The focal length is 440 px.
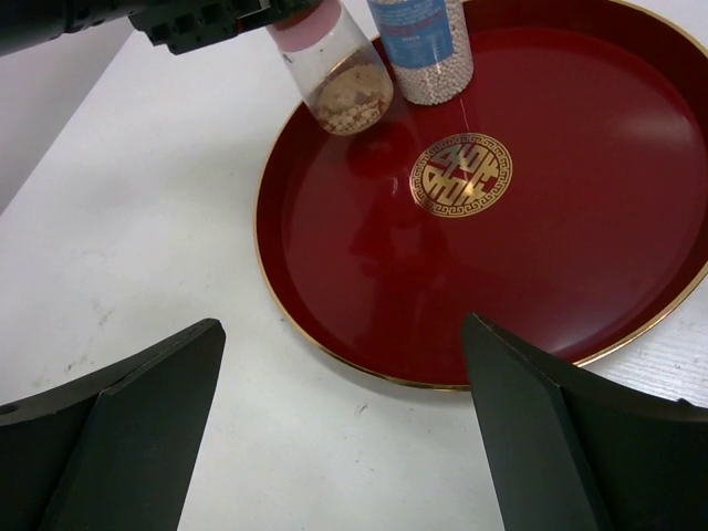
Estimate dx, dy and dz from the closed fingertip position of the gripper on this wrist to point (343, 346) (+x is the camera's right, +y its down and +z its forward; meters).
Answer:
(-0.003, 0.029, 0.124)

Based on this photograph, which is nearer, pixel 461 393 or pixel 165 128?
pixel 461 393

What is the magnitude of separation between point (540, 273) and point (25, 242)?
21.15 inches

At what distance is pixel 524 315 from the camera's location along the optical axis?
0.802 ft

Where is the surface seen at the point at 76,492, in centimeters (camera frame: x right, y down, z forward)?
(-4.7, 3.7, 7.2)

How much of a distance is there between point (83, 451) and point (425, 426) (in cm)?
19.9

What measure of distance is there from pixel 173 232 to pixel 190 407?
0.312 m

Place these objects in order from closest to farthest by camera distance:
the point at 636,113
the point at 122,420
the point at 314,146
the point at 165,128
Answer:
the point at 122,420
the point at 636,113
the point at 314,146
the point at 165,128

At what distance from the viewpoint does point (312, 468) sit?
10.14 inches

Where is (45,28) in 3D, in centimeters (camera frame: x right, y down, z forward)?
(-10.8, -8.4, 15.0)

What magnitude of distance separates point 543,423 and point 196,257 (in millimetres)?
338

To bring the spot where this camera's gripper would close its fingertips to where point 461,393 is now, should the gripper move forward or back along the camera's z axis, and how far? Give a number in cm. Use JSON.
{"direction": "forward", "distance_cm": 9.5}

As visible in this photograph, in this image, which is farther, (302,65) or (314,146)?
(314,146)

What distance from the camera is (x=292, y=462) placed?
0.264 metres

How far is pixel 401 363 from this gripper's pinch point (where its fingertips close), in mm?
119

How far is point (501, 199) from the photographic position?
0.282m

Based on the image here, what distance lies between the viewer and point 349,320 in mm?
285

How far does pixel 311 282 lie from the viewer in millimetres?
309

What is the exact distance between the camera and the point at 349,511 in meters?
0.240

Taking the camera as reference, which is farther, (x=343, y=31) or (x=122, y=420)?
(x=343, y=31)

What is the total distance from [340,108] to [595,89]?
0.571 ft

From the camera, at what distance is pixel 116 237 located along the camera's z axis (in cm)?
42.7

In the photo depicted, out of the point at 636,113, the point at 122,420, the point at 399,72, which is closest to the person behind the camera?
the point at 122,420

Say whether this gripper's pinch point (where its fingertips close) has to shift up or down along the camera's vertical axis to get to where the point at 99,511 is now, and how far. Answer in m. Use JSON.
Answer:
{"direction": "down", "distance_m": 0.025}

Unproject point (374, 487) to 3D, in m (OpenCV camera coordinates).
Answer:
(0.010, 0.121, 0.240)

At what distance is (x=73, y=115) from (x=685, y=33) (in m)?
0.666

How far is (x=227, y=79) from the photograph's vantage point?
0.471 metres
